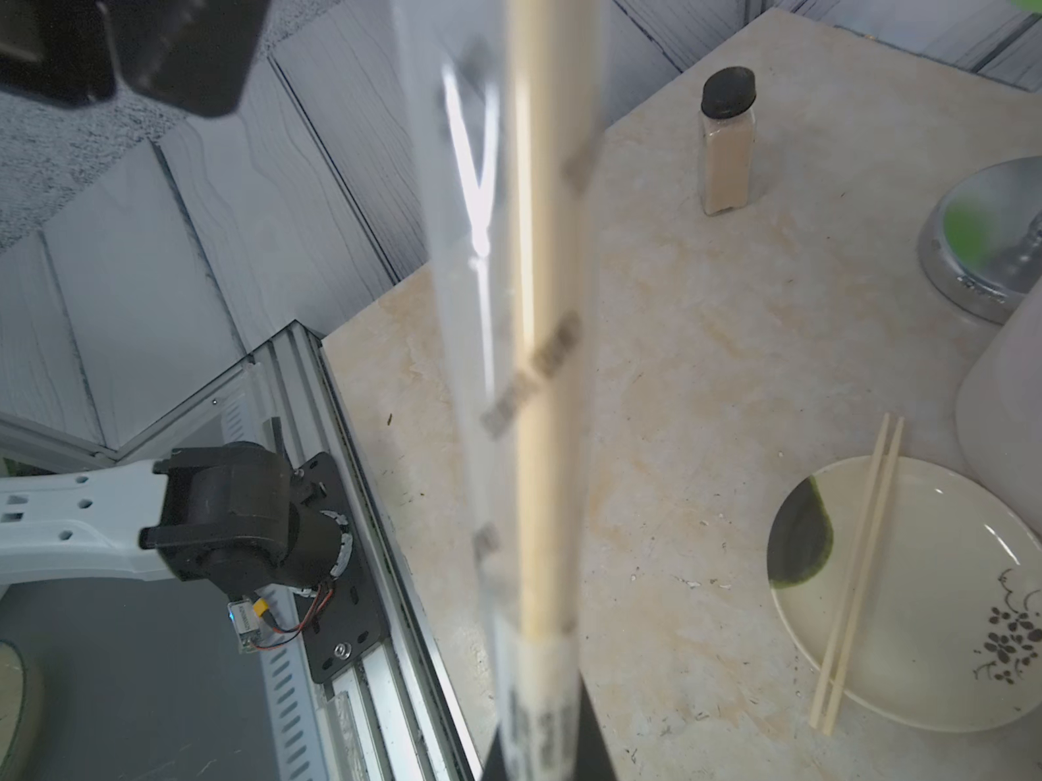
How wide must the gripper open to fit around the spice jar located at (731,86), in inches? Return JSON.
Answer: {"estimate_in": 1.7}
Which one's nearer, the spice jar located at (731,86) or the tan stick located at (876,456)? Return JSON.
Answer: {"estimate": "tan stick"}
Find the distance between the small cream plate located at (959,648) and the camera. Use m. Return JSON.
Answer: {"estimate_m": 0.258}
